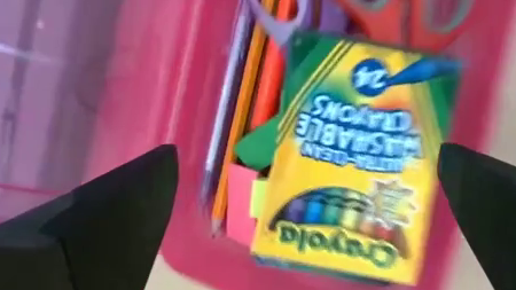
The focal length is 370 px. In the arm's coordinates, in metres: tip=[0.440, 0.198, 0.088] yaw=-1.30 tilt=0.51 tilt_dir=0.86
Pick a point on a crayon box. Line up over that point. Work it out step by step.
Crayon box: pixel (360, 163)
Spot straight below the gripper: (334, 150)
Gap right in the picture ~ 0.010 m
Gap up in the picture ~ -0.005 m
Picture right, in the arm's axes = (cos(yaw), sin(yaw)) = (cos(-1.30), sin(-1.30)) = (0.267, -0.964)
Picture up, in the arm's axes = (-sin(yaw), cos(yaw)) = (0.964, 0.267)
Move = gap right * picture right + gap up * picture up = 0.010 * (0.267, -0.964) + (-0.005) * (0.964, 0.267) = (-0.002, -0.011) m
Target = tip + move = (0.440, 0.198) + (-0.002, -0.011) = (0.438, 0.187) m
Distance to move = sqrt((-0.002)**2 + (-0.011)**2) = 0.011 m
Lined up before the move (within 0.02 m)? 0.011 < 0.02, so yes
